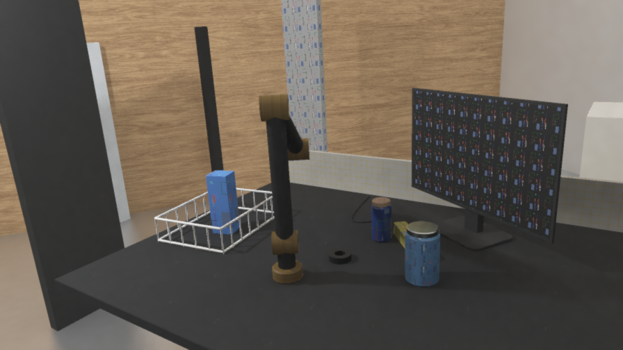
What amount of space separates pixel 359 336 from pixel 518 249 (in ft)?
2.047

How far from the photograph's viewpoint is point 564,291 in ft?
3.672

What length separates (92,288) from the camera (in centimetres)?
126.0

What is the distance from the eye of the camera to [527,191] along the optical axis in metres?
1.230

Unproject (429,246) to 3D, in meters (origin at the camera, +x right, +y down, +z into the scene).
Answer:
(0.291, 0.176, 1.134)

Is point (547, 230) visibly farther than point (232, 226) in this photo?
No

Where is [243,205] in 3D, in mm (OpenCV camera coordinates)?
(-263, 117, 1783)

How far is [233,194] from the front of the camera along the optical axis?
1561mm

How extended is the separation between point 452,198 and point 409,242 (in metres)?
0.419

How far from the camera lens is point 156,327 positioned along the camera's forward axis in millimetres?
1080

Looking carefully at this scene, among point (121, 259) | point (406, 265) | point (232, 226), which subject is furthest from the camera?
point (232, 226)

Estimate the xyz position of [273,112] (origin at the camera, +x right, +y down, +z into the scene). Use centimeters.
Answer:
(-9.0, -14.9, 109.1)

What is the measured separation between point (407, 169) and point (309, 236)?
0.565 m

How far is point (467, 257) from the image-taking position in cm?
131.1

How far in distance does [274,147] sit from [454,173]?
653 mm

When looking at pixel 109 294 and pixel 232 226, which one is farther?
pixel 232 226

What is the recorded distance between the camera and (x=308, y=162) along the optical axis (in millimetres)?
2121

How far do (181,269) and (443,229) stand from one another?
0.822 metres

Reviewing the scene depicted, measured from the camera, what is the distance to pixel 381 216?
140.6cm

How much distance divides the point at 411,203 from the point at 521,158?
57.4 centimetres

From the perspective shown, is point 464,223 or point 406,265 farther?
point 464,223

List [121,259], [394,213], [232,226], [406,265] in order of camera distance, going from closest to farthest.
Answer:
[406,265], [121,259], [232,226], [394,213]

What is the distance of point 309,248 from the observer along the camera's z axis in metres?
1.429
